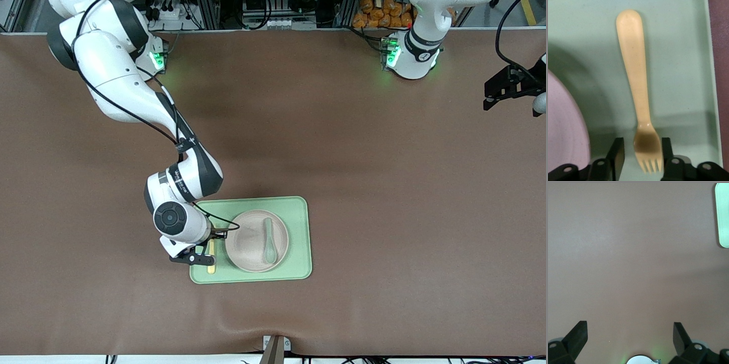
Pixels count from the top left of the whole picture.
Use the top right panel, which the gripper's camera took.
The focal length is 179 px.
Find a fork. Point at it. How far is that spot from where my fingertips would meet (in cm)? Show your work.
Where the fingertips would meet: at (642, 147), depth ≈ 16.4 cm
Fork: at (637, 90), depth ≈ 15.2 cm
Forward = object depth − fingertip depth = 15.2 − 16.4 = -1.2 cm
Right of the fingertips ≈ -0.4 cm
Down from the fingertips ≈ -5.2 cm
Distance = √(forward² + right² + down²) = √((-1.2)² + (-0.4)² + (-5.2)²) = 5.4 cm
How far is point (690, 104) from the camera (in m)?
0.164
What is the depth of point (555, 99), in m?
0.164
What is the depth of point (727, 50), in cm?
15.7
